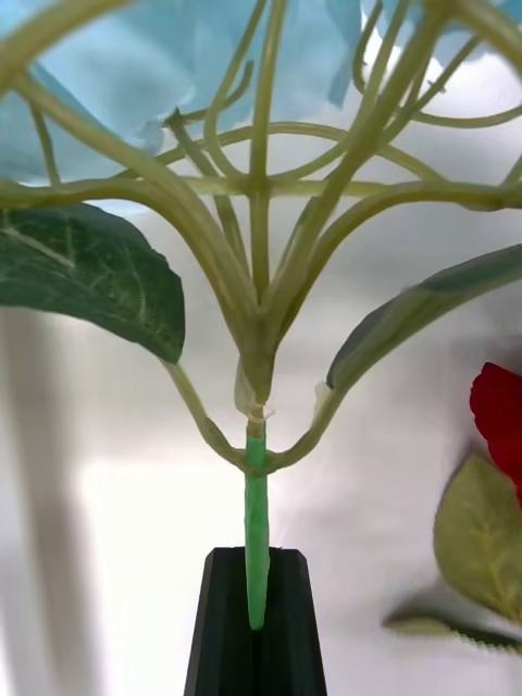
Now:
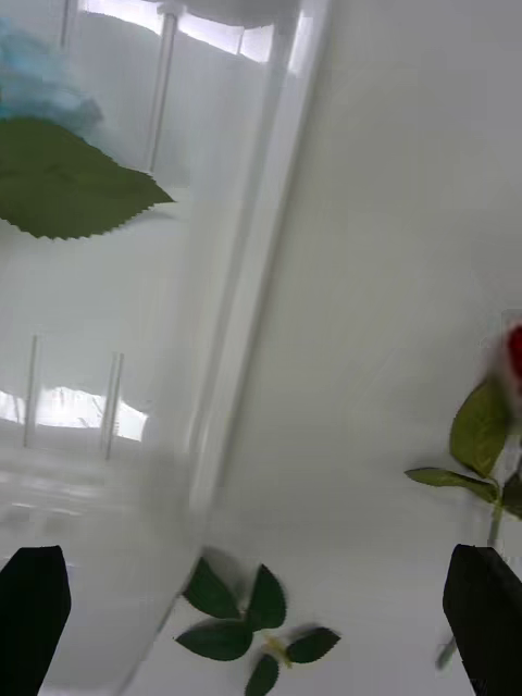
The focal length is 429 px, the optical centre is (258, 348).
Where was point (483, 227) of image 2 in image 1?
[371, 220]
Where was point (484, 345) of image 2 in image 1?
[443, 405]
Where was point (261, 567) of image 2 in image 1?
out of view
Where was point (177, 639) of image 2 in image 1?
out of view
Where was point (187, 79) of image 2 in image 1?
out of view
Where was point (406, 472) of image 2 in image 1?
[382, 624]
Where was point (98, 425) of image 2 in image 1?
out of view
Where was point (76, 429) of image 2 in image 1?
out of view
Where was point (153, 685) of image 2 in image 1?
out of view
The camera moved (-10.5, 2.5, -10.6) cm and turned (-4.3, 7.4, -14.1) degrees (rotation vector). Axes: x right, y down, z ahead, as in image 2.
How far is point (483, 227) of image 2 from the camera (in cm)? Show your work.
Same point in image 1: (371, 220)
Lens distortion: small
Corrected for the turn = (371, 220) rotated by (4.3, -7.4, 14.1) degrees = (347, 214)
Shift in x = 347 - 483 = -136 px
Pixels from centre = 347 - 258 = 89 px
Depth = (focal length * move right - pixels from centre * move ahead) / shift = (429 * (-10.5) - 89 * (-10.6)) / (-136) = (-4504.5 - (-943.4)) / (-136) = -3561.1 / (-136) = 26.2 cm
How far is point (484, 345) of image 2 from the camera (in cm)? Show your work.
Same point in image 1: (443, 405)
Lens distortion: small
Corrected for the turn = (443, 405) rotated by (4.3, -7.4, 14.1) degrees = (365, 405)
Shift in x = 365 - 484 = -119 px
Pixels from centre = 365 - 258 = 107 px
Depth = (focal length * move right - pixels from centre * move ahead) / shift = (429 * (-10.5) - 107 * (-10.6)) / (-119) = (-4504.5 - (-1134.2)) / (-119) = -3370.3 / (-119) = 28.3 cm
